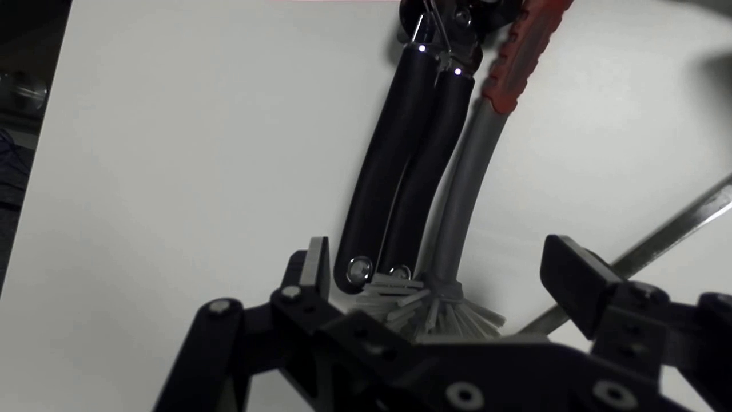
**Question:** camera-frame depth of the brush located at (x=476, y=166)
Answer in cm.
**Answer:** 21.2 centimetres.

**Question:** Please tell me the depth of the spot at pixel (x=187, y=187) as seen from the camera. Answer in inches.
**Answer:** 10.5 inches.

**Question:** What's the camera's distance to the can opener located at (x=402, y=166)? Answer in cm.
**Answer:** 20.4 centimetres.

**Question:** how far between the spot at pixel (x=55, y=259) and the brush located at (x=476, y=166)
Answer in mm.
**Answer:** 301 millimetres.

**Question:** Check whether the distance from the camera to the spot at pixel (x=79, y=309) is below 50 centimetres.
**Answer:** Yes.

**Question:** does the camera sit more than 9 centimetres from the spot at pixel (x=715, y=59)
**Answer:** Yes.

